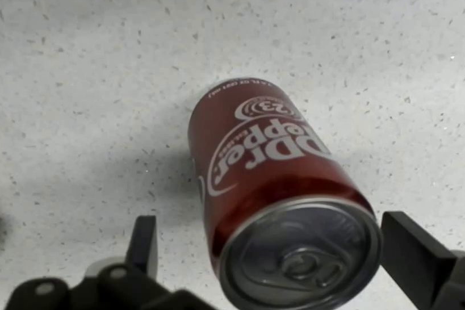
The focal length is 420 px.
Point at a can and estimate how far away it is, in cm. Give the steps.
Location: (291, 227)
Edges: (203, 211), (352, 182)
Size in pixels = √((352 − 203)² + (211 − 182)²) = 152 px
Real size ≈ 4.9 cm
Depth = focal length × real size / size in pixels = 420 × 4.9 / 152 = 13.5 cm
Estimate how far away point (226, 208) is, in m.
0.133
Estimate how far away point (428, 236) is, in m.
0.136
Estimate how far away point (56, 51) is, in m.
0.191
